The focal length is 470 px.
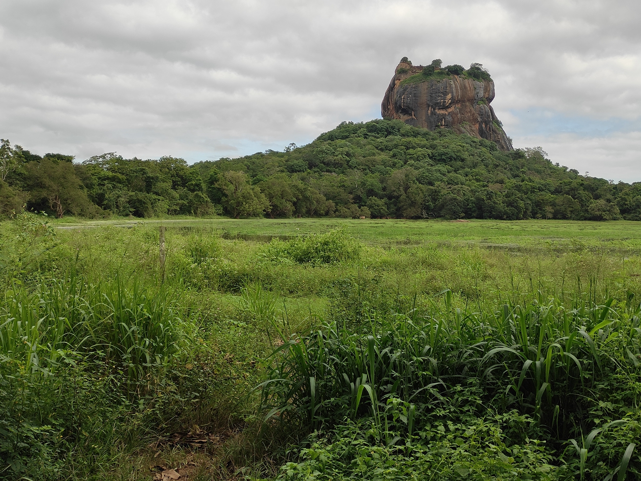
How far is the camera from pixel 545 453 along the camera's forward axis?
2.88 meters

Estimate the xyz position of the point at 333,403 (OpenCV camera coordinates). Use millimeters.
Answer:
(106, 1271, 3654)

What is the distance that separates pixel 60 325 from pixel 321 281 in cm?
703

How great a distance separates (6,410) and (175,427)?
145cm

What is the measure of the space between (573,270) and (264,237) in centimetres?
2019

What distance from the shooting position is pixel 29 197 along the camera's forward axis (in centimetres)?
3412

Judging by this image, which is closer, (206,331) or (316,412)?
(316,412)

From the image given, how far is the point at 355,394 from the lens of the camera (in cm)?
354

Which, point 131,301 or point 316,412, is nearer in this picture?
point 316,412

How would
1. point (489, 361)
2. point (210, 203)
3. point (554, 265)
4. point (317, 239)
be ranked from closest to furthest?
point (489, 361) → point (554, 265) → point (317, 239) → point (210, 203)

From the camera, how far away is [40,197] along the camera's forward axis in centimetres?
3573

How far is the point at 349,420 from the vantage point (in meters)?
3.24

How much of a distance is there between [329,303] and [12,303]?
371cm

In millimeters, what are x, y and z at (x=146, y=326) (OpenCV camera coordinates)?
(-1749, 872, 4891)

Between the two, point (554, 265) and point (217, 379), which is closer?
point (217, 379)

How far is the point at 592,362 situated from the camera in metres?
3.32

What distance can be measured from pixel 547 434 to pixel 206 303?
5002mm

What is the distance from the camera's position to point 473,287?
8.23m

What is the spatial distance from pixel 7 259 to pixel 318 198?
50603mm

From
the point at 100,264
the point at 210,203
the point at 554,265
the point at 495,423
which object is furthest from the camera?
the point at 210,203

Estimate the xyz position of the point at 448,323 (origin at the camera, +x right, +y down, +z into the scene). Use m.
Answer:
(1.19, 0.78, 4.26)

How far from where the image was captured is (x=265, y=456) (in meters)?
3.69

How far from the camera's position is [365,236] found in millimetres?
26393
